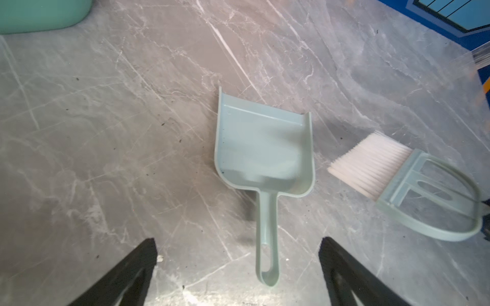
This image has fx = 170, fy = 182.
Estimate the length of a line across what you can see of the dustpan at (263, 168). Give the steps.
True span ~ 18.3 cm
Edge pixels: (257, 276), (268, 106)
Span in pixels = sqrt((268 - 257)**2 + (276 - 106)**2) = 170 px
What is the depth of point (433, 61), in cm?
40.1
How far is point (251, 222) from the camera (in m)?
0.193
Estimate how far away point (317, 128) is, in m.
0.253
